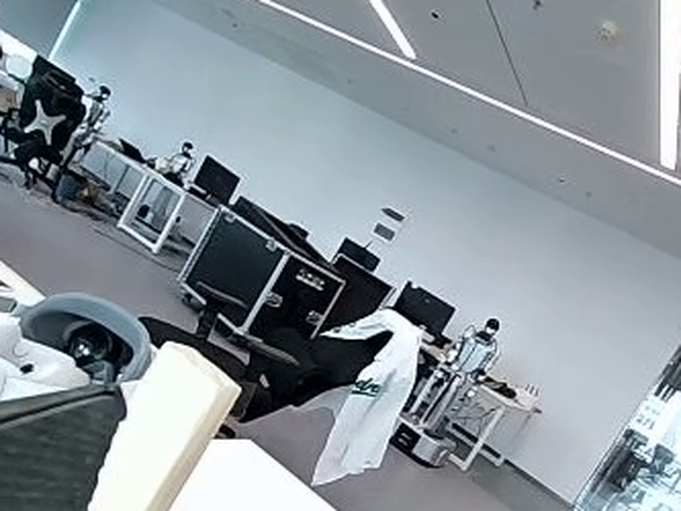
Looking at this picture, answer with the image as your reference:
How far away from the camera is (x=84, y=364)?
2.570ft

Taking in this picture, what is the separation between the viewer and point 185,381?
26.6 centimetres

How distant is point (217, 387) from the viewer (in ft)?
0.866

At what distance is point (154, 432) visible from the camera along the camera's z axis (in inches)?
10.24

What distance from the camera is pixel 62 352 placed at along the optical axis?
0.787 m

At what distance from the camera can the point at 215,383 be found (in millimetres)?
264
